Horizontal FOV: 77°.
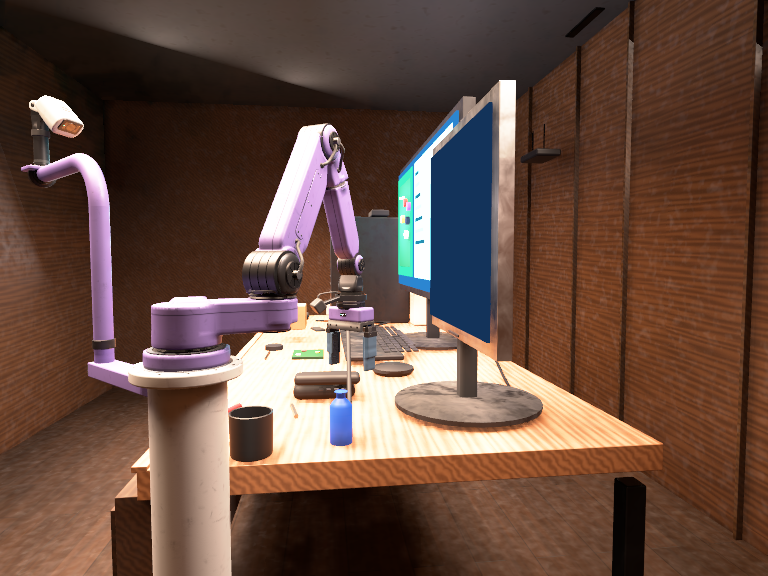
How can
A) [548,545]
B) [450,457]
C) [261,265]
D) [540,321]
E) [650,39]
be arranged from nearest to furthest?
[261,265], [450,457], [548,545], [650,39], [540,321]

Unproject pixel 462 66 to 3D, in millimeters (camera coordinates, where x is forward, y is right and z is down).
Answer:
(3500, 570, -1608)

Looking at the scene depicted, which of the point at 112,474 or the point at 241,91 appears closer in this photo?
the point at 112,474

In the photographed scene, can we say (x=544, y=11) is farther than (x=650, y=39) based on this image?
Yes

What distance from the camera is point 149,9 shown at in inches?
106.30

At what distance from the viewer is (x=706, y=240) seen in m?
2.146

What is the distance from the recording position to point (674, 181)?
2.339m

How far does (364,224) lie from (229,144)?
203.9 centimetres

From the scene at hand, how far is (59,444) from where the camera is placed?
9.890ft

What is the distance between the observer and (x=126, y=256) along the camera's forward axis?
4.302 metres

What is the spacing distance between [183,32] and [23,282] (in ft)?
6.158

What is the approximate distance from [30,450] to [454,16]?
3607 mm

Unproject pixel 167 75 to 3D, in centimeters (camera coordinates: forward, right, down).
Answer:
(366.0, -164.3, -161.3)

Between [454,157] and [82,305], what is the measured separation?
12.005ft

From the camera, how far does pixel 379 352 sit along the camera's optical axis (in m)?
1.942

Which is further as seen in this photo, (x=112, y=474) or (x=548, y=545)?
(x=112, y=474)

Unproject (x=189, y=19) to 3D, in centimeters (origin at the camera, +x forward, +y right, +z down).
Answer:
(281.2, -113.4, -156.6)

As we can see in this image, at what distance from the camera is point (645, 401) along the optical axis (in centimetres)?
256.6

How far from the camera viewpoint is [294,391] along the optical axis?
138.6 cm

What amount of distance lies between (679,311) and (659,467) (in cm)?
151.8

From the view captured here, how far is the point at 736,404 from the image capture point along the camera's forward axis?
199.7 centimetres

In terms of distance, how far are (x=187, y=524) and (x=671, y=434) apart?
241.1 cm

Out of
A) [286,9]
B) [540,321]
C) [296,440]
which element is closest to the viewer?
[296,440]
